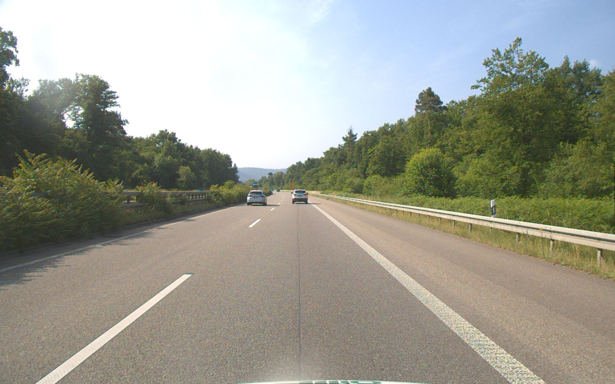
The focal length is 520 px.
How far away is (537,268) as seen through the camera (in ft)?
34.7

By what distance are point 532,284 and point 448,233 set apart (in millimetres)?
10605

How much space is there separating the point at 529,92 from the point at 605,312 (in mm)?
37219

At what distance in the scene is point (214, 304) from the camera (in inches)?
276

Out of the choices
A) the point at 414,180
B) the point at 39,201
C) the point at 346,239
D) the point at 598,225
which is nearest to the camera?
the point at 598,225

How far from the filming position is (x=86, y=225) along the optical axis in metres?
15.4

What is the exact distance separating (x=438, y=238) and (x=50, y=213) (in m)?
11.7

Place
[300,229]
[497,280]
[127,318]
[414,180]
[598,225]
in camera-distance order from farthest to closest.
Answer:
1. [414,180]
2. [300,229]
3. [598,225]
4. [497,280]
5. [127,318]

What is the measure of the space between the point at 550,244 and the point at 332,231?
27.5ft

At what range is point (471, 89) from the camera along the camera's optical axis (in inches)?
1853

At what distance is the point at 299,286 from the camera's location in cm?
839

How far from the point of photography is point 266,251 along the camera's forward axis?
13.0 meters

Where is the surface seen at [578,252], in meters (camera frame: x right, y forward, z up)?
(5.88, 11.43, -1.33)

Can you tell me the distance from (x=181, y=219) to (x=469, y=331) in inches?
869

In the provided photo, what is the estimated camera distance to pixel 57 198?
15.3m

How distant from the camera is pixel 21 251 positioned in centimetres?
1196

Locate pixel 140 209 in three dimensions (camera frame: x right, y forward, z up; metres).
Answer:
(-7.92, 23.83, -0.90)

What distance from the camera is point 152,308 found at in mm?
6711

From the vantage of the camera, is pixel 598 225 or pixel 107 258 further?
pixel 598 225

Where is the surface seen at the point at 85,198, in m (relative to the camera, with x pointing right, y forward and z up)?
(-7.39, 16.83, -0.31)

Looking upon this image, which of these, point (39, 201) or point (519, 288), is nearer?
point (519, 288)

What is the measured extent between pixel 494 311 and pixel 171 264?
21.5 feet

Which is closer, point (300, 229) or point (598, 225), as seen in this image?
point (598, 225)
